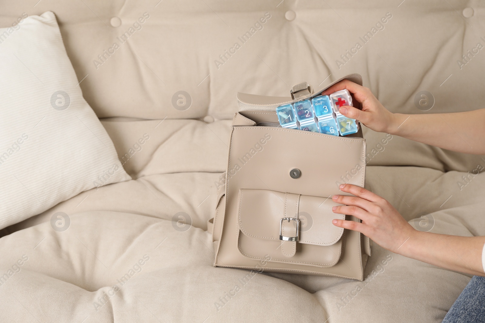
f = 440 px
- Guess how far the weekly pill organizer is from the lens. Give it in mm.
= 764
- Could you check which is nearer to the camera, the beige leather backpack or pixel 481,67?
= beige leather backpack
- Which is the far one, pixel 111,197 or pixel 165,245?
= pixel 111,197
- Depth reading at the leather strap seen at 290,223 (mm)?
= 757
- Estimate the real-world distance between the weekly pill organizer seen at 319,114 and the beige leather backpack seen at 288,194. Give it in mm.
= 149
